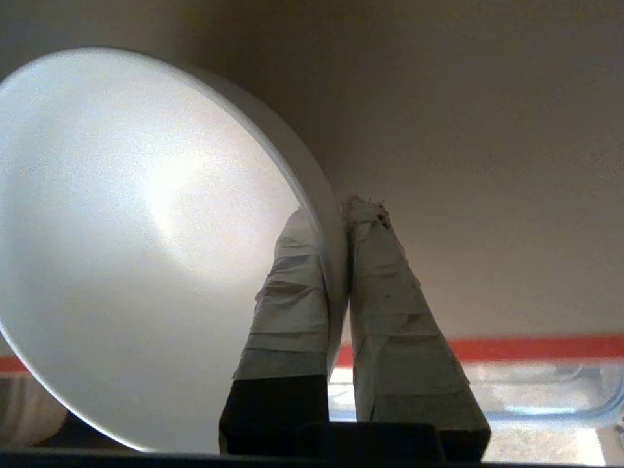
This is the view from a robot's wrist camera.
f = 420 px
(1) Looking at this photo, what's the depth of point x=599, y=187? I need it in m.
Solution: 0.145
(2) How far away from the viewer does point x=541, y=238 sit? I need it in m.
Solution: 0.148
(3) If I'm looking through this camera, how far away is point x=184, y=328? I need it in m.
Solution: 0.157
